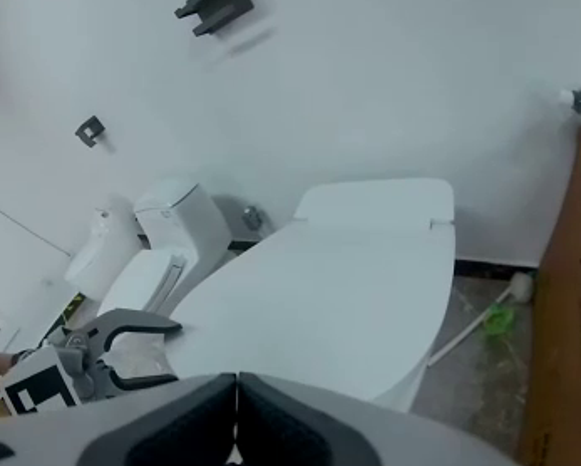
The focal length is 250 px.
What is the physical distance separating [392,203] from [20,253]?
2855mm

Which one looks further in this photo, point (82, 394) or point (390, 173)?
point (390, 173)

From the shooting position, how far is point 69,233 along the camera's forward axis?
1928 mm

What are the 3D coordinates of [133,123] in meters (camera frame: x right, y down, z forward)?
(-0.756, -0.568, 1.055)

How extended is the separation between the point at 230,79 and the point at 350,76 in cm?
37.9

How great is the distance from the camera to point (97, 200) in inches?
78.34

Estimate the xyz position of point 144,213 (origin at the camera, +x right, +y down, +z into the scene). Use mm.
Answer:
(-650, -97, 1015)

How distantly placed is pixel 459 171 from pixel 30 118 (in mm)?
2853

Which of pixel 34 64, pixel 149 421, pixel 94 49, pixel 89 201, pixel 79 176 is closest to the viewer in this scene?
pixel 149 421

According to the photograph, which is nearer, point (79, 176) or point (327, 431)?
point (327, 431)

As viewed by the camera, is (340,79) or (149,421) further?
(340,79)

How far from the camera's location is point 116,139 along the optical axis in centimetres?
120.5

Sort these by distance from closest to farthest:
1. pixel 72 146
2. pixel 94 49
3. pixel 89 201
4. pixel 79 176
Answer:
pixel 94 49 < pixel 72 146 < pixel 79 176 < pixel 89 201

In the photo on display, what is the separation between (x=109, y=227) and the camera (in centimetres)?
147.5

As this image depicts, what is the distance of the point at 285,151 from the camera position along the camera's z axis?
0.89 metres

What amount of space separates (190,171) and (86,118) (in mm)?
814

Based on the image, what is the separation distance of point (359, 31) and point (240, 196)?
2.692 ft

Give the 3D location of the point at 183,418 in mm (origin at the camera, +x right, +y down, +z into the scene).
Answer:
(-31, 57, 61)

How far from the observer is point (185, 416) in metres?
0.06

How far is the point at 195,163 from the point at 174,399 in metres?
1.19

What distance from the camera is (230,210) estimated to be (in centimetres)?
128.5

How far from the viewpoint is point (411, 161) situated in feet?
2.40

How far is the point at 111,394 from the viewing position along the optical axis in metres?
0.19
